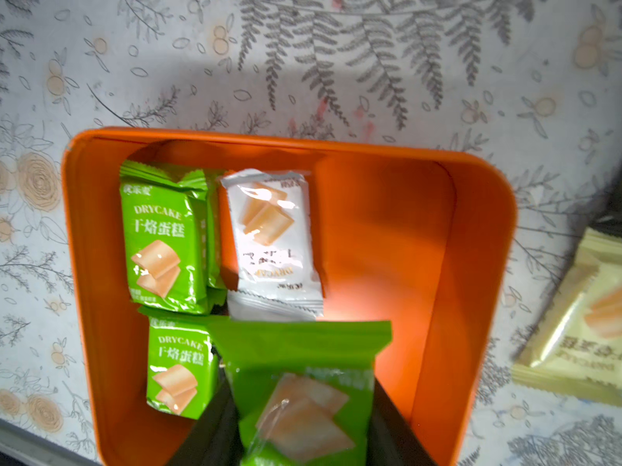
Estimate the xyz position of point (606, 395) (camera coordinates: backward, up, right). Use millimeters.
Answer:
(-148, -82, 159)

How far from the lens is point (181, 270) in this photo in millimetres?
142

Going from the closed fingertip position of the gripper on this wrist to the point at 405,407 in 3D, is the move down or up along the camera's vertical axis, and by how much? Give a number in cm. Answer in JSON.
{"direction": "down", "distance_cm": 5.7}

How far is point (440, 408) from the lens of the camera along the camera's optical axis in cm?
13.3

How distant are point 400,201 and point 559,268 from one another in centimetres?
9.2

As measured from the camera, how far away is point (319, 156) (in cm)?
14.9

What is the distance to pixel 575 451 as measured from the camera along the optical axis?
170mm

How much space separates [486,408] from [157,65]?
28.5 centimetres

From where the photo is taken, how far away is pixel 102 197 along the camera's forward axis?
0.129 m

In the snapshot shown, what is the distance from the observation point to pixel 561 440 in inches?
6.70

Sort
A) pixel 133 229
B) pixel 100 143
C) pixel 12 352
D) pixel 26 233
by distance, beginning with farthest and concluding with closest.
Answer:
pixel 12 352 → pixel 26 233 → pixel 133 229 → pixel 100 143

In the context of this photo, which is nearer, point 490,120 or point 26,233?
point 490,120

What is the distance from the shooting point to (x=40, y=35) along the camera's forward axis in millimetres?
158

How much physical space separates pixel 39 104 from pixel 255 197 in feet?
0.549

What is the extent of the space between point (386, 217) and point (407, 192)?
0.056 feet

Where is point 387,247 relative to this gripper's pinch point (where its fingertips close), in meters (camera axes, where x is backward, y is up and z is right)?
(-0.060, 0.042, 0.048)

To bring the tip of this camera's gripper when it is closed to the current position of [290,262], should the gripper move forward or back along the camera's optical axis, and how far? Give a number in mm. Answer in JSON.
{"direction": "forward", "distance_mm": 53}

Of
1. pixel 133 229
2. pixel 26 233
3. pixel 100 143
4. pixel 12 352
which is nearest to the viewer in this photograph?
pixel 100 143

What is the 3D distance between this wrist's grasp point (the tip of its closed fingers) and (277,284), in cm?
6.5

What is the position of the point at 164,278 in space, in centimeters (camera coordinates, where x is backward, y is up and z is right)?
(-14.4, -2.4, -8.3)

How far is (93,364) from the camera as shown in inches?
5.27

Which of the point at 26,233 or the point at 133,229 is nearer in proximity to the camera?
the point at 133,229

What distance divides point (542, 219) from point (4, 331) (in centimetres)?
40.6

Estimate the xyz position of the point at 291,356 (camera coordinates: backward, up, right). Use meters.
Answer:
(-0.070, -0.031, -0.005)

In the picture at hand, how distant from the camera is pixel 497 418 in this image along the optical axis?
17.3cm

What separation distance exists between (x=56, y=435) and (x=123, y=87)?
11.75 inches
